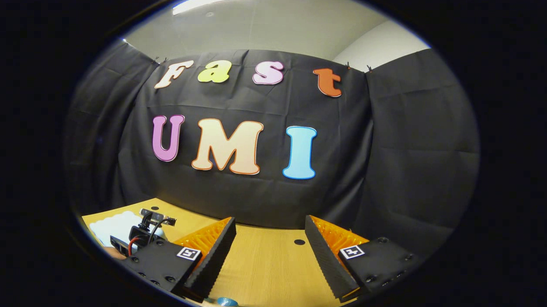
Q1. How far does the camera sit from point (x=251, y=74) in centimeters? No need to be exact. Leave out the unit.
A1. 80

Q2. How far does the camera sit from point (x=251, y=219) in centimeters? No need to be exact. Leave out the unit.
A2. 74

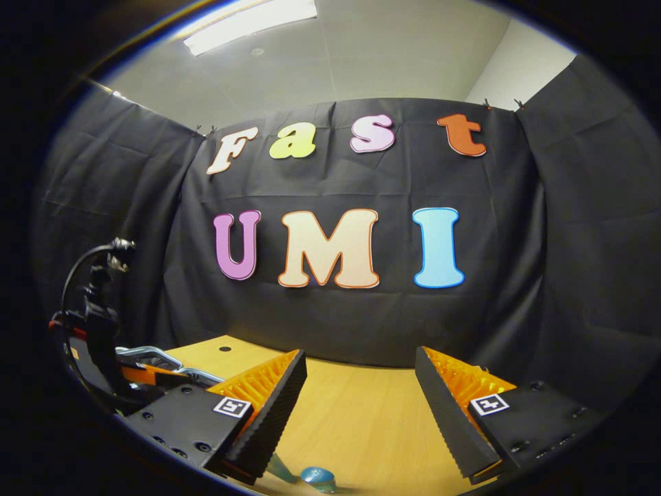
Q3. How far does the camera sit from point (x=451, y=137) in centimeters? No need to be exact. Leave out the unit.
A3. 74

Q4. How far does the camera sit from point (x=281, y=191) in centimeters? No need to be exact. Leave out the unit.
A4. 92

